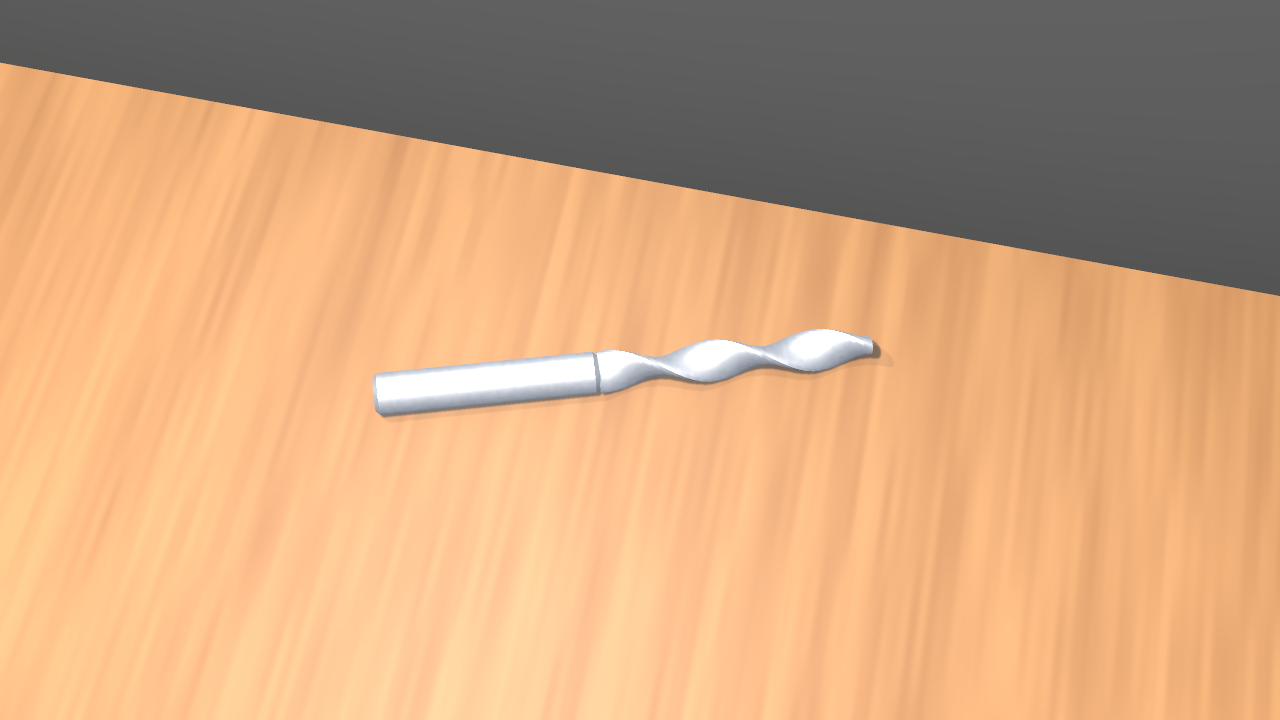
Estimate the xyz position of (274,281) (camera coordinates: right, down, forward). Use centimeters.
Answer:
(-6.0, -1.3, 41.9)

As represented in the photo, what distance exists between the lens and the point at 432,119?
433 millimetres

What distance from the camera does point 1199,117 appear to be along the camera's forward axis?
1.268ft

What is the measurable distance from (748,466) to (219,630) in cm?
8.4

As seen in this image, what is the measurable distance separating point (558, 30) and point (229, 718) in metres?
0.120

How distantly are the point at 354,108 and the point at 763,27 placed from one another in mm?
80

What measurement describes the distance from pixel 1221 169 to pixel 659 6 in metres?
0.090

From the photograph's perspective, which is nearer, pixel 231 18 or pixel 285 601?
pixel 285 601

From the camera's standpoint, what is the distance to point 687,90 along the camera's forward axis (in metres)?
0.411

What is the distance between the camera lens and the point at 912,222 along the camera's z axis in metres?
0.422

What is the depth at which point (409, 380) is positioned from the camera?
1.307 ft

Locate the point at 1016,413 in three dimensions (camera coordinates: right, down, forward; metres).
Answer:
(0.059, 0.008, 0.401)

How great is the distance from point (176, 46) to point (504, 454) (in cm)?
9.7

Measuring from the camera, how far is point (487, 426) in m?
0.401

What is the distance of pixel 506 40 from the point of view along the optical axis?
1.353 ft

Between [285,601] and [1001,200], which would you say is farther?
[1001,200]

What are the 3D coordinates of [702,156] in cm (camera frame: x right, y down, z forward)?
(1.0, -3.4, 42.3)

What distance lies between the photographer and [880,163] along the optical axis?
0.413m

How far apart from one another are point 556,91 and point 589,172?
1.9 centimetres

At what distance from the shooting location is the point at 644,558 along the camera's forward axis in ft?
1.266

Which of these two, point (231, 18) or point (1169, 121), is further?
point (231, 18)
